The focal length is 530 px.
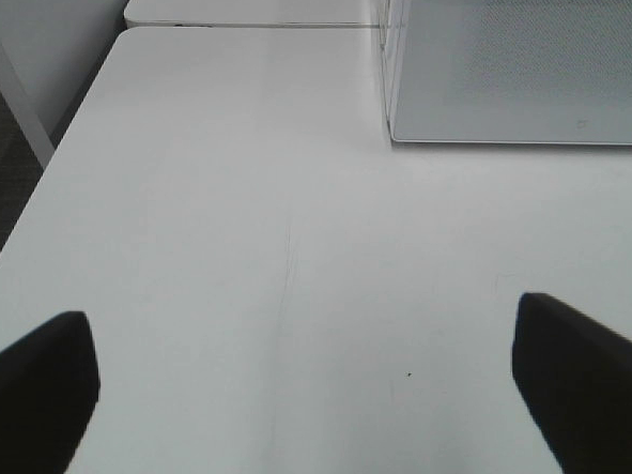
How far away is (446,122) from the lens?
19.91 inches

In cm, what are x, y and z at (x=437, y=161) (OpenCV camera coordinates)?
(12.2, -7.6, 52.6)

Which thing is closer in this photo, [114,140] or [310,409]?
[310,409]

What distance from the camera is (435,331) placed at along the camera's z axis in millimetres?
407

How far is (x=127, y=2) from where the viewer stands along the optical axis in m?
0.751

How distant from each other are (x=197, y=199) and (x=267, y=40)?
28.7cm

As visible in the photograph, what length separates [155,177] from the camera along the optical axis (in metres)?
0.518

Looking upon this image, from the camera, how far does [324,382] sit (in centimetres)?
38.3

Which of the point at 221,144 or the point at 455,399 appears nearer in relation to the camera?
the point at 455,399

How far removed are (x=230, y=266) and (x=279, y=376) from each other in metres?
0.107

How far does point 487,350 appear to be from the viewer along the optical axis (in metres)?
0.398

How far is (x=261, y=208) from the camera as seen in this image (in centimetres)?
48.9

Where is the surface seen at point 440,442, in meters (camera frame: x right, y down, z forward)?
(0.081, 0.134, 0.357)

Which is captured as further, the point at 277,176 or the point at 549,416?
the point at 277,176

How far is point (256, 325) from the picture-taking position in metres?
0.411

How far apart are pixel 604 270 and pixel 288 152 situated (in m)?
0.304

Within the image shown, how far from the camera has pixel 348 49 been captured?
0.657 m

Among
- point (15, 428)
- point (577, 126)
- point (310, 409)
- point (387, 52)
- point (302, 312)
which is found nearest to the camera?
point (15, 428)

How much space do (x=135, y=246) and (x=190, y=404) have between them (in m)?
0.157

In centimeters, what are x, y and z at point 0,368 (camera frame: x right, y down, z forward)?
(-5.4, 2.3, 9.2)

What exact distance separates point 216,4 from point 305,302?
0.508 meters

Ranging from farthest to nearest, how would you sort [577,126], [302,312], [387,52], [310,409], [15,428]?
[387,52]
[577,126]
[302,312]
[310,409]
[15,428]

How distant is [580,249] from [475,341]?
0.135m
